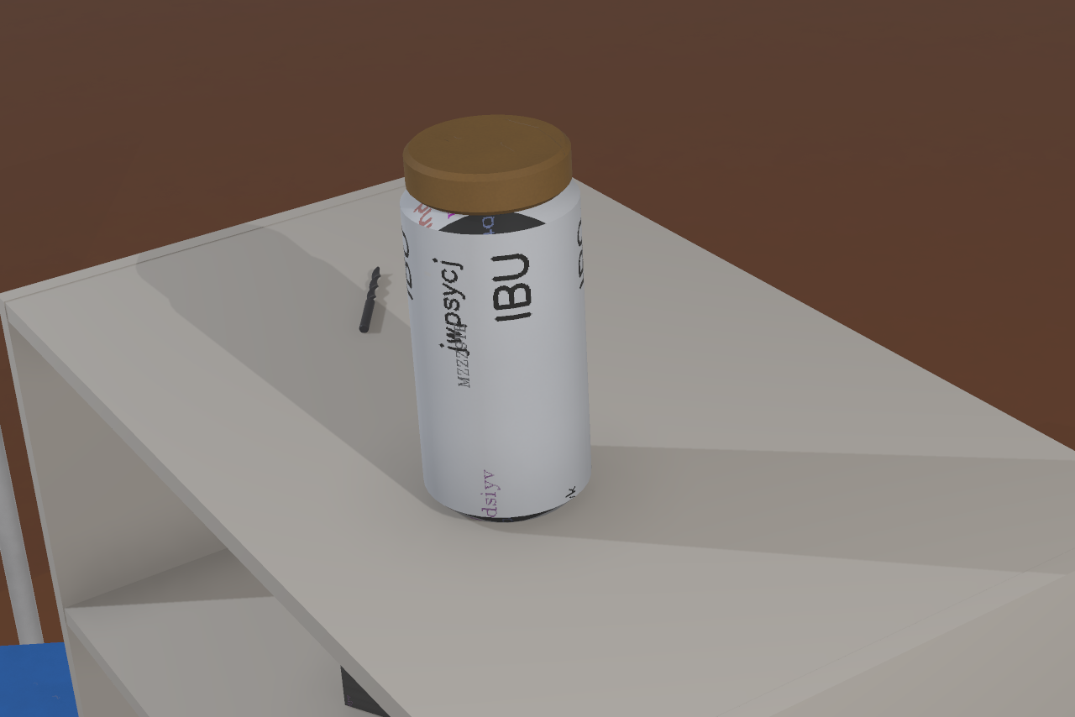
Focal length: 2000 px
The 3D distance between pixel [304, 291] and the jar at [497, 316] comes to 0.243m.
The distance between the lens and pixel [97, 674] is 1.017m.
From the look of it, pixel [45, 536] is 0.976m from the camera.
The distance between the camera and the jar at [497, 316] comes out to 0.681m.
